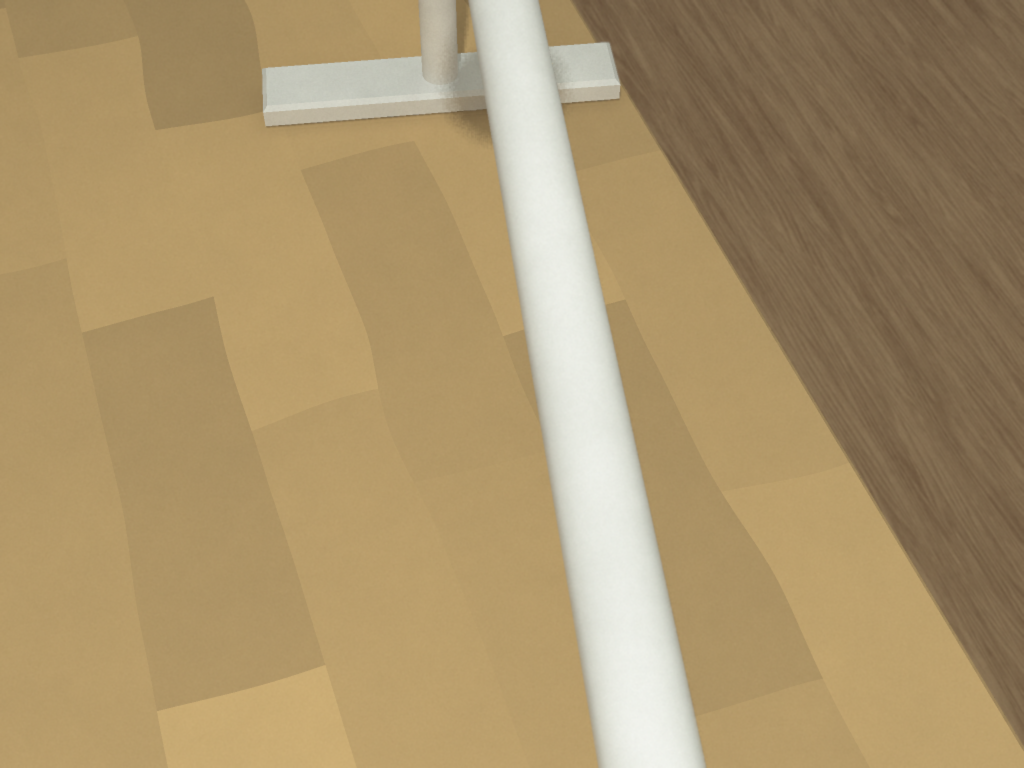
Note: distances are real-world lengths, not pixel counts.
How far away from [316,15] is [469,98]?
4.08 inches

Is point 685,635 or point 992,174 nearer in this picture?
point 685,635

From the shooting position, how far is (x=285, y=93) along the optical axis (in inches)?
25.48

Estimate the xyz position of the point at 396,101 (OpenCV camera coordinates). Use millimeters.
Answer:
(-51, -126, 647)

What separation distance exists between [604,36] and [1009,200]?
1.667 ft

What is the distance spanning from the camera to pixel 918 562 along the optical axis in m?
1.282

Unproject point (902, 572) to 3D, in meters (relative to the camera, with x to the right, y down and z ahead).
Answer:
(0.137, 0.066, 0.508)

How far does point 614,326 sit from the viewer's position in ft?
1.898

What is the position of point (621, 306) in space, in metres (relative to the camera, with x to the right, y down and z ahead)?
(0.044, -0.031, 0.585)

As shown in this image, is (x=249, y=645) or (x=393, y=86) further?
(x=393, y=86)

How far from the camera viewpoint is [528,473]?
534 mm

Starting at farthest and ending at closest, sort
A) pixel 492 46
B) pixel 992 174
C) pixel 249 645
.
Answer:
pixel 992 174
pixel 249 645
pixel 492 46

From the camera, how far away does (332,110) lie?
0.646m

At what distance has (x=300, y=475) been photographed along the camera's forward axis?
20.97 inches

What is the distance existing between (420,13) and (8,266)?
8.00 inches

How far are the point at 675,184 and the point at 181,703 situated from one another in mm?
303

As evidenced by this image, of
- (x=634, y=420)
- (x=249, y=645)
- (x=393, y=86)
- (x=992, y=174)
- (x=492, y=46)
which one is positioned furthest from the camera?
(x=992, y=174)

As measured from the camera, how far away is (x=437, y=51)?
637 millimetres

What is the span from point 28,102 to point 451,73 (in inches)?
7.62

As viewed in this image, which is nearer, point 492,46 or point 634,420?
point 492,46

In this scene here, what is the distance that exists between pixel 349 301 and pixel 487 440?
3.52 inches

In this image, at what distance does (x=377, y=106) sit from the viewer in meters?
0.648

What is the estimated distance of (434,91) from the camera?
2.128ft
